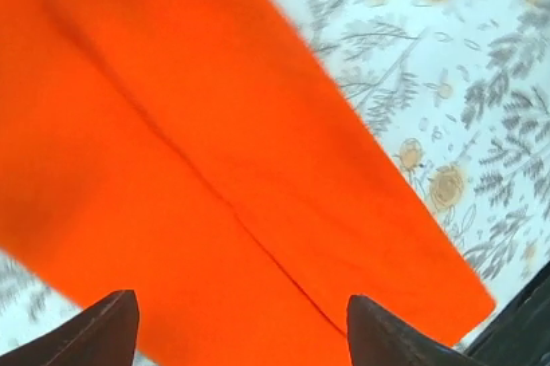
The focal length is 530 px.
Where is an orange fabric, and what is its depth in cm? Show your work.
Pixel: (83, 81)
Edge pixels: (60, 290), (272, 6)
Span in the image = sqrt((272 - 60)^2 + (290 - 6)^2) = 354 px
Real span ≈ 19.2 cm
Distance from the camera = focal length * real span / span in the image = 530 * 19.2 / 354 = 28.7 cm
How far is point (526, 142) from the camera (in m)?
0.371
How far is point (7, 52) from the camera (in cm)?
25.0
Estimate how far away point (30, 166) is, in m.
0.265
